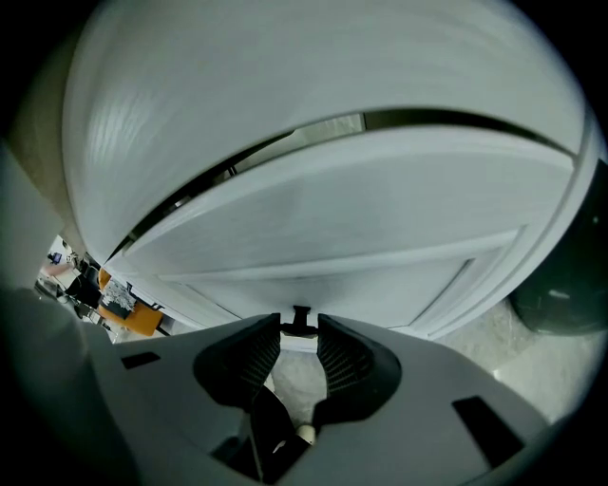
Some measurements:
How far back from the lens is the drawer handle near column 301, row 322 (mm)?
107
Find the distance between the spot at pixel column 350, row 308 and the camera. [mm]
108
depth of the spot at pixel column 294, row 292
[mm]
100
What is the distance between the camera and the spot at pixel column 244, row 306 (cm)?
12.3
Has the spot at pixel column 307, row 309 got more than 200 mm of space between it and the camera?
no
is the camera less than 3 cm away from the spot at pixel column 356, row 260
no
